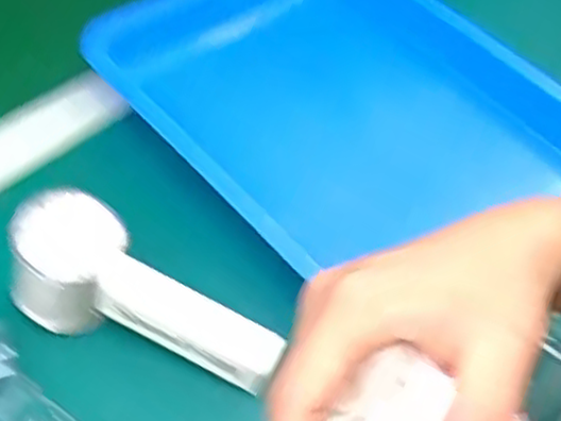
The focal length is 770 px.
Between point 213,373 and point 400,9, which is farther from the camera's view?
point 400,9

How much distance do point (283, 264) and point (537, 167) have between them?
0.796ft

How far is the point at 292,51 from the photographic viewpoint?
646 mm

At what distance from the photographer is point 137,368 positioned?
1.338 feet

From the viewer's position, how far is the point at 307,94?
64.9cm

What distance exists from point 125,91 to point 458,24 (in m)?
0.261

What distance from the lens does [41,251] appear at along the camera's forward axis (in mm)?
396

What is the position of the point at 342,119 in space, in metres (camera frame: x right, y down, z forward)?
(0.052, -0.077, 0.647)

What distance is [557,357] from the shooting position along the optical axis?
45.2 cm

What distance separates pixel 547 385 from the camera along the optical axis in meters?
0.456

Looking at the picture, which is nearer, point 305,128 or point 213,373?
point 213,373

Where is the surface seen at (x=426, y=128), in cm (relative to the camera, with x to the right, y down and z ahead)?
(11.7, -6.6, 61.6)

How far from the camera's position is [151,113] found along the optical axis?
49.7 cm

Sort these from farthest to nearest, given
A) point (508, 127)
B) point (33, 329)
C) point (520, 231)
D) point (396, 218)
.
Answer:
point (396, 218) > point (508, 127) > point (33, 329) > point (520, 231)

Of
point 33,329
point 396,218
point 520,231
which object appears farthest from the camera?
point 396,218

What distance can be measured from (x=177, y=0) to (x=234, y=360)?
0.340m

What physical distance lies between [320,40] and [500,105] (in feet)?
0.521

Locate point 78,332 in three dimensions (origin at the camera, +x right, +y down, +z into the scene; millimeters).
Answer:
(-111, 67, 418)

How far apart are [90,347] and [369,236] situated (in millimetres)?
305

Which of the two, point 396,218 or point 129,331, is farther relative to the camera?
point 396,218

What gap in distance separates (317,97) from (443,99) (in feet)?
0.352

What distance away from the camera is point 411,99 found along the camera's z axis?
2.029 feet

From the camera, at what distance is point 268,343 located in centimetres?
39.8
